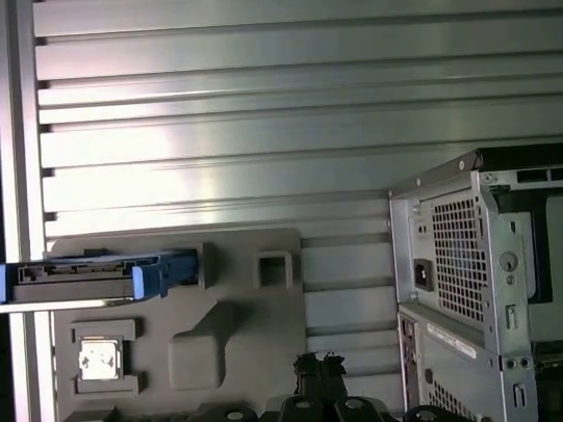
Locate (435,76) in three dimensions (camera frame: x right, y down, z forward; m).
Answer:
(0.141, -0.123, 0.377)

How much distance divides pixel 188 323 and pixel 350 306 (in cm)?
14.1

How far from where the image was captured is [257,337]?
35.3 cm

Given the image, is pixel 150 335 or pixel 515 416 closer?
pixel 515 416

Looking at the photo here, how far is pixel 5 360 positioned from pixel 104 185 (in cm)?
106.9

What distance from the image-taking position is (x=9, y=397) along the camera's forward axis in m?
1.127

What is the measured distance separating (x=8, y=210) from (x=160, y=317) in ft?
0.542

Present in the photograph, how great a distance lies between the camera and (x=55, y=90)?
372 millimetres

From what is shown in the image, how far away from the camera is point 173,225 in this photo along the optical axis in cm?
36.5

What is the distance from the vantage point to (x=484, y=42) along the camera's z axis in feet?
1.244

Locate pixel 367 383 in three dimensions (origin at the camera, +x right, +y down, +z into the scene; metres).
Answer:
(0.077, 0.153, 0.357)

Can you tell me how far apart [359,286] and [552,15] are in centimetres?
31.0

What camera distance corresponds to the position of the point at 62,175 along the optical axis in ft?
1.206

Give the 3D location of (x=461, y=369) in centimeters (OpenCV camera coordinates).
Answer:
(10.5, 9.3, 23.3)

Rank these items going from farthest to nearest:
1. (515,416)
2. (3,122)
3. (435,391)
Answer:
(3,122)
(435,391)
(515,416)

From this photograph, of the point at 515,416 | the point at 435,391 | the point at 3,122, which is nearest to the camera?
the point at 515,416

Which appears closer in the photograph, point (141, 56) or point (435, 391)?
point (435, 391)

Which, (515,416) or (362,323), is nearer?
(515,416)

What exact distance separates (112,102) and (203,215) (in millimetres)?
130

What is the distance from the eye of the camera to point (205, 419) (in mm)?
103

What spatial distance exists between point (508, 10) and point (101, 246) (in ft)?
1.398

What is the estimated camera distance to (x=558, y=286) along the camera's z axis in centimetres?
20.8

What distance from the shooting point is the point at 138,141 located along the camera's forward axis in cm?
37.0
